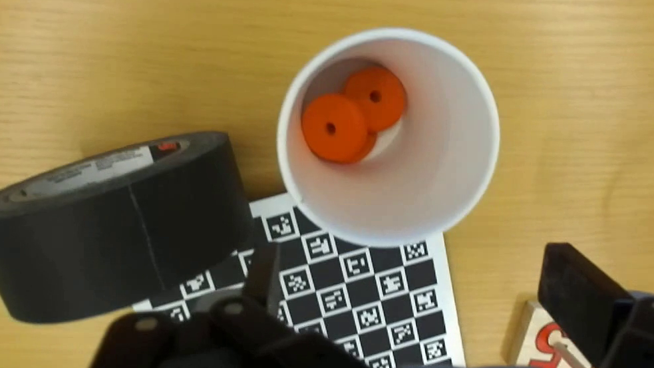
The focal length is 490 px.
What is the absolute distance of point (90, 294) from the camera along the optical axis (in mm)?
188

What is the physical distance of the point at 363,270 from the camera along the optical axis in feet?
1.036

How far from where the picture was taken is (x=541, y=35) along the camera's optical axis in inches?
11.58

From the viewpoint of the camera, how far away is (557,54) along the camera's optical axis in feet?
0.978

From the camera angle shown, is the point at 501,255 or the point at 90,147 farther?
the point at 501,255

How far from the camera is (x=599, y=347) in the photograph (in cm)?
12.9

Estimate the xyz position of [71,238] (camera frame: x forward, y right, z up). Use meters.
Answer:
(0.183, -0.097, -0.021)

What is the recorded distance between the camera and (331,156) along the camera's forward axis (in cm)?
26.9

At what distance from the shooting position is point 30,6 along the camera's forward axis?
0.269 meters

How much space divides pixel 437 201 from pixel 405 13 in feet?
0.409

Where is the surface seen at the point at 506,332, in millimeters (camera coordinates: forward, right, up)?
(351, 129, -107)

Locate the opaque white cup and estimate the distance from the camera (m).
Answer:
(434,176), 0.233 m

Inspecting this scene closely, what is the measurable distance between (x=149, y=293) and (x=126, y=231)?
27mm

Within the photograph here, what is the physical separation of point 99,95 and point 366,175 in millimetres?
162

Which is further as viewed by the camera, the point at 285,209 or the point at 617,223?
the point at 617,223

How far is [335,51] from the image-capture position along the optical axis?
181 millimetres

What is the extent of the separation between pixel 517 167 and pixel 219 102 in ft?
0.630
